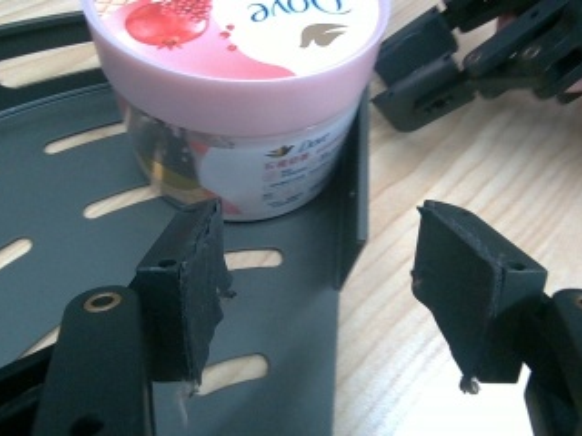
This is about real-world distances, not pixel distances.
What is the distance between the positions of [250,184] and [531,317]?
0.09m

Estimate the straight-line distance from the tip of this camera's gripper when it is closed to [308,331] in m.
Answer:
0.04

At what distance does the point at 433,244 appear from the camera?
0.09 meters

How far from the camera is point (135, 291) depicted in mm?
70

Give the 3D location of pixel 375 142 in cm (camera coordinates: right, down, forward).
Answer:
(4.2, -3.7, 19.6)

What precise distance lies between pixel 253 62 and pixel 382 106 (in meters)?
0.09

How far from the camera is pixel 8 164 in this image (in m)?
0.16

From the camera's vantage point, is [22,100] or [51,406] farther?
[22,100]

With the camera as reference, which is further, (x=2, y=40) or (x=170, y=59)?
(x=2, y=40)

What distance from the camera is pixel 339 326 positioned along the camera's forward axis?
0.14 metres

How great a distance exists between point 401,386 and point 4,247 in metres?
0.15

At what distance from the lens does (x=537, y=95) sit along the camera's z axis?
15.0 cm

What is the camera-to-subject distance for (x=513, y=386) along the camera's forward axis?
0.451 ft

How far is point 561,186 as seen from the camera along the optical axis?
7.63 inches

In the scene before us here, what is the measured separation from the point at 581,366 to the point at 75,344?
7.3 cm

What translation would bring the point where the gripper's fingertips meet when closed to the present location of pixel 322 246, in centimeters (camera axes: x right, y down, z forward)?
(0.5, 0.4, 4.5)

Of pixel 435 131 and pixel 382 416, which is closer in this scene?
pixel 382 416

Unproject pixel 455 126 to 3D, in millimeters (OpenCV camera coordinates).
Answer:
(87, -48, 209)

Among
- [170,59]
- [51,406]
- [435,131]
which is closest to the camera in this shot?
[51,406]

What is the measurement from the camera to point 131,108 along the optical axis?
0.12 meters

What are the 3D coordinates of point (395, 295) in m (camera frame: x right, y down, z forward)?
(0.040, 0.030, 0.153)

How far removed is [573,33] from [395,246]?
0.315ft

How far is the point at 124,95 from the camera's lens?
11.9cm

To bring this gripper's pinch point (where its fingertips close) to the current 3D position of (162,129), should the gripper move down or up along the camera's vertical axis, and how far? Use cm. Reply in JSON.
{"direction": "up", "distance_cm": 3.5}

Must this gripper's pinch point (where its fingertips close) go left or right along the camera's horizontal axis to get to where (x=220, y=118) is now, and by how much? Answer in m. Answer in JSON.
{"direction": "left", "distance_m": 0.028}

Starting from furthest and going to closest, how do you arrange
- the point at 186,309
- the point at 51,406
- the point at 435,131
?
the point at 435,131
the point at 186,309
the point at 51,406

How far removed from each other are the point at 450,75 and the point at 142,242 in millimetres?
147
